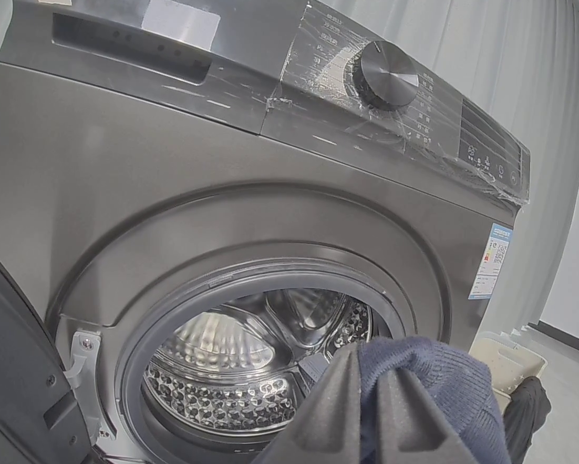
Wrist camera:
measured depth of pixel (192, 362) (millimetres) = 537
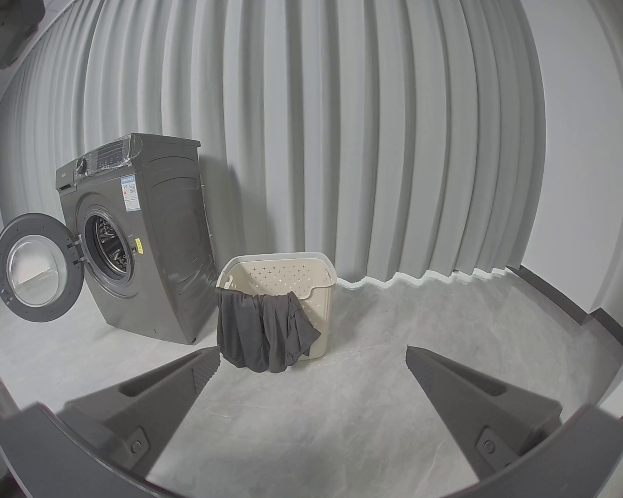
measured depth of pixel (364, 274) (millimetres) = 1236
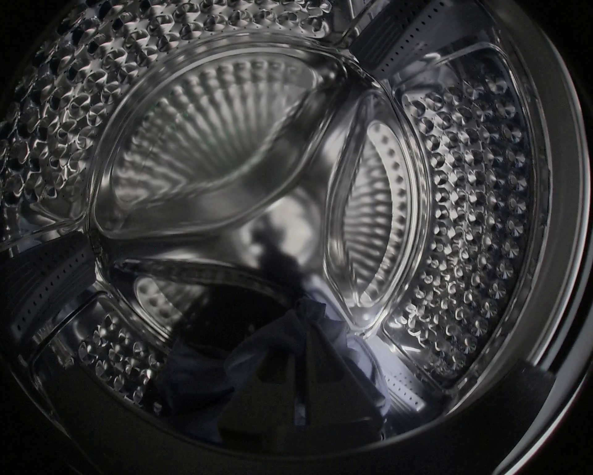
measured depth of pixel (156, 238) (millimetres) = 145
